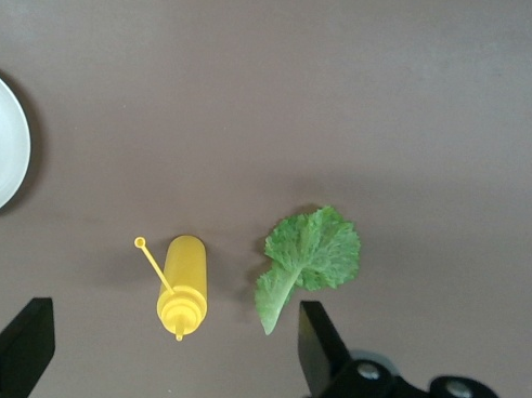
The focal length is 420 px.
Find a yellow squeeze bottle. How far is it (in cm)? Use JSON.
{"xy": [181, 304], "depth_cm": 38.2}
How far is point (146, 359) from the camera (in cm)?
55.7
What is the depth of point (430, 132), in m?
0.507
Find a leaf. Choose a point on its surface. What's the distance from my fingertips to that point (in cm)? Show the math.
Where the fingertips would meet: at (179, 309), depth ≈ 16.4 cm
Leaf: at (311, 248), depth ≈ 50.7 cm
Ahead = object depth - fingertip depth = 50.7 - 16.4 = 34.3 cm
Right of the fingertips ≈ 13.7 cm
Down from the fingertips ≈ 5.0 cm
Straight-line distance = √(ahead² + right² + down²) = √(34.3² + 13.7² + 5.0²) = 37.3 cm
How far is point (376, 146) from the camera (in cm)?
50.9
